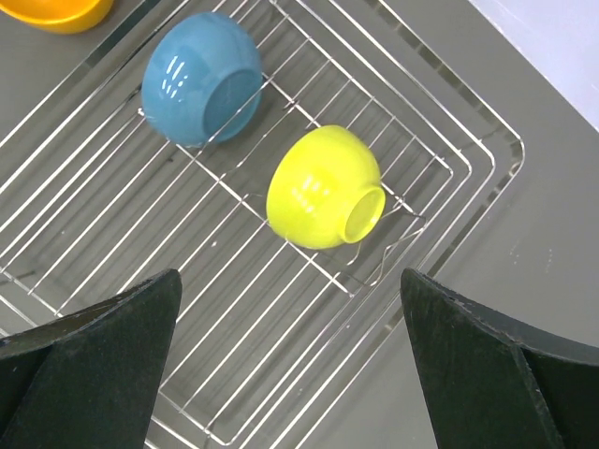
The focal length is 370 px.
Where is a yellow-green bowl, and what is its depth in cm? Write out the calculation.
Location: (325, 200)
Edge pixels: (302, 245), (356, 138)
Apparent size = √((356 − 302)² + (245 − 138)²) = 120 px
Physical size ≈ 10.0 cm
Distance = focal length × physical size / apparent size = 370 × 10.0 / 120 = 30.8 cm
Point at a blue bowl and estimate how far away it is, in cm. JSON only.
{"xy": [202, 74], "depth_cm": 27.6}
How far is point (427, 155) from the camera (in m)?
0.409
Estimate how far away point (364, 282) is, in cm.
39.8
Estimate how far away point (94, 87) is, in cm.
36.6
